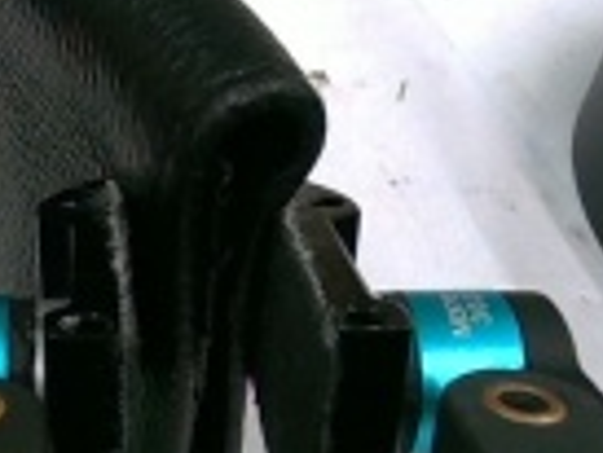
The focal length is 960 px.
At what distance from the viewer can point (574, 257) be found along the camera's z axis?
22.0 centimetres

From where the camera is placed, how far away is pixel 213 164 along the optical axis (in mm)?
91

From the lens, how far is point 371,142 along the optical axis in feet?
0.784

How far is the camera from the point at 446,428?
0.080m

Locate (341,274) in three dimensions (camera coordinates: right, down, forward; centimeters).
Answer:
(0.3, 0.5, 9.2)

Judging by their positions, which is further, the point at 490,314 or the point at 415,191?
the point at 415,191

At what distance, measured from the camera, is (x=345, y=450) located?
0.088 meters

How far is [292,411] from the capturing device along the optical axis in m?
0.093

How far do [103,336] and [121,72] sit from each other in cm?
2.8

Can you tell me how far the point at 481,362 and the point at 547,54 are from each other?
196 mm

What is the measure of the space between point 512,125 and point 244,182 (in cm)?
16.7

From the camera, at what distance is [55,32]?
4.15 inches

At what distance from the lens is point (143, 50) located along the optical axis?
0.311ft

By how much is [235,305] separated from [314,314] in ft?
0.046

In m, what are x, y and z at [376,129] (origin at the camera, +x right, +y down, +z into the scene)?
(0.017, -0.023, 0.243)

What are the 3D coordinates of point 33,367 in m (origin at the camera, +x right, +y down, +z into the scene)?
(-0.026, 0.013, 0.089)

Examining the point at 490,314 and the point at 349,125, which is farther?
the point at 349,125

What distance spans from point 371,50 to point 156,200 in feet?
0.592

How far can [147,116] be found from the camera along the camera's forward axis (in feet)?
0.306

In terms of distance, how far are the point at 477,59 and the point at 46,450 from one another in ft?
0.708
